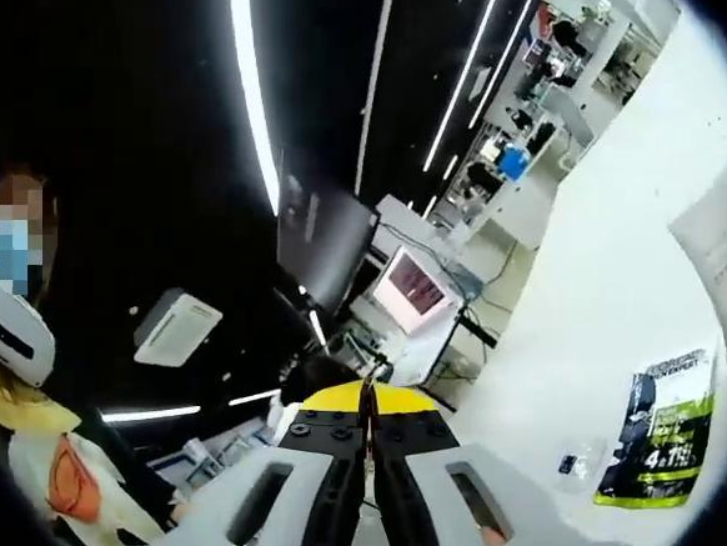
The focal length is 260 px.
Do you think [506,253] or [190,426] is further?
[190,426]

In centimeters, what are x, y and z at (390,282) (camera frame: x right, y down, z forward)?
(9.1, 3.4, 89.5)

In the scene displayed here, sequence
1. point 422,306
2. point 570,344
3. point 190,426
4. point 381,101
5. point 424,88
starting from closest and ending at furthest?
point 570,344, point 422,306, point 381,101, point 424,88, point 190,426

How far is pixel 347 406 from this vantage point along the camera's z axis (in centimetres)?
8.8

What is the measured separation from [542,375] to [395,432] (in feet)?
1.376

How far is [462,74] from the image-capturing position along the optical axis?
3531 millimetres

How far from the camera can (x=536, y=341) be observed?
1.442ft

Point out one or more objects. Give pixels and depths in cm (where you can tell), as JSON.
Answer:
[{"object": "white tube", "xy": [723, 249]}, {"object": "table", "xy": [598, 280]}, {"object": "monitor", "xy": [411, 290], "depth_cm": 82.5}]

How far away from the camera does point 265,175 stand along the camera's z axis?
2071 millimetres

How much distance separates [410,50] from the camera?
2494 millimetres

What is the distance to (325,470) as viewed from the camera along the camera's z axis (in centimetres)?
5.1

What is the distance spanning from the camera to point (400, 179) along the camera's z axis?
5011mm

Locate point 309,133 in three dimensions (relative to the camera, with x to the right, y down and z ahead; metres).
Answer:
(-0.591, -1.502, 2.532)

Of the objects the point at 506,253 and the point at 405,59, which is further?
the point at 506,253

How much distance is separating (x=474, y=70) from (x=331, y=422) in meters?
5.925

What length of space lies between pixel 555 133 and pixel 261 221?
10.357 ft

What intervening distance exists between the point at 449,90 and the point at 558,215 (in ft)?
14.703

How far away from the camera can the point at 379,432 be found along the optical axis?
7.2 centimetres
